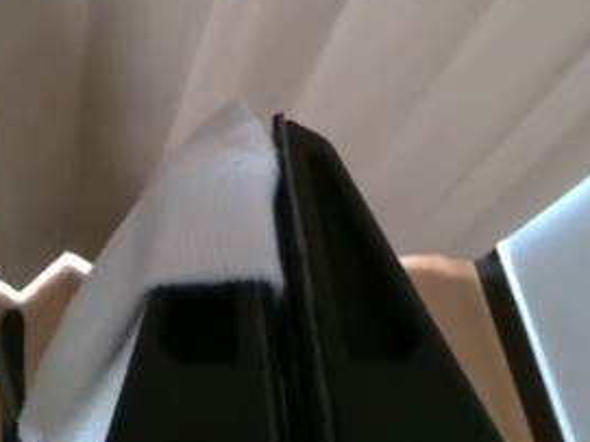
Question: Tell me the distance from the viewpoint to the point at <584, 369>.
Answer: About 132.6 cm.

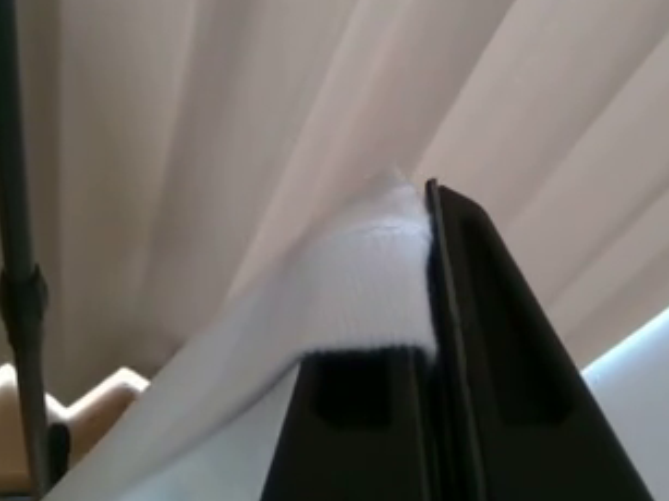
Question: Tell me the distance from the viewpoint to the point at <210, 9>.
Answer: About 68.3 cm.

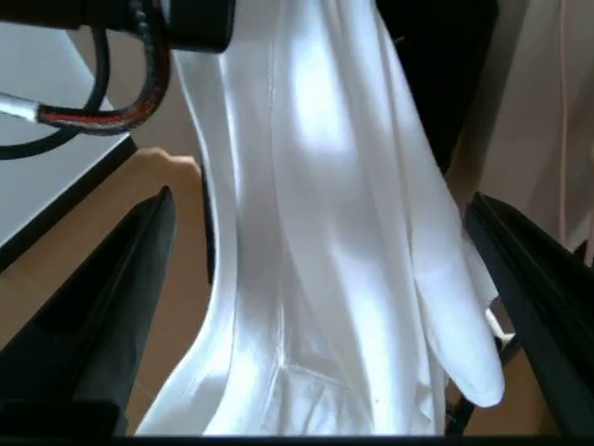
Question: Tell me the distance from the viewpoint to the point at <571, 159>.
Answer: About 73.3 cm.

